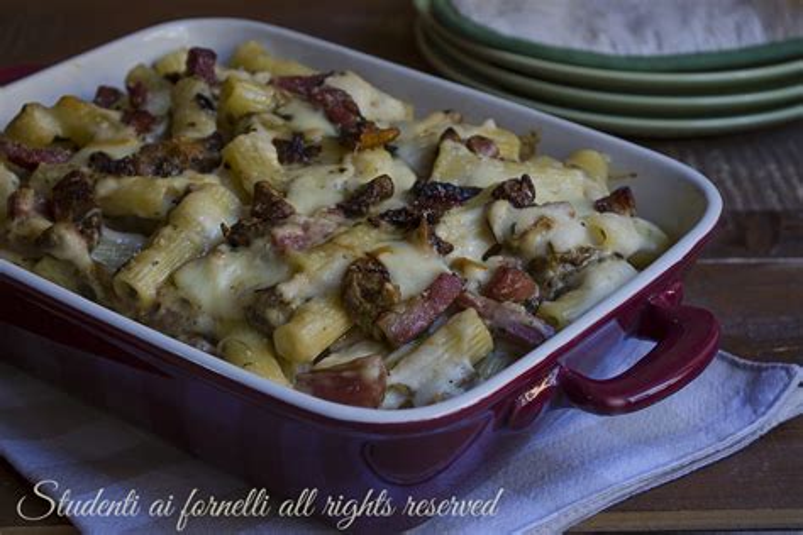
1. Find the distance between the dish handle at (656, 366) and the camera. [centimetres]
58.4 cm
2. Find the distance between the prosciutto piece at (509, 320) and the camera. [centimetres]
60.1 cm
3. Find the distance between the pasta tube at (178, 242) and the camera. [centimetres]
62.8 cm
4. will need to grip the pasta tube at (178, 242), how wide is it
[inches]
0.5 in
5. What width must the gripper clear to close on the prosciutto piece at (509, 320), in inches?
0.4 in
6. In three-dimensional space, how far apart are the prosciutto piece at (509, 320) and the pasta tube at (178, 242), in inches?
4.3 in
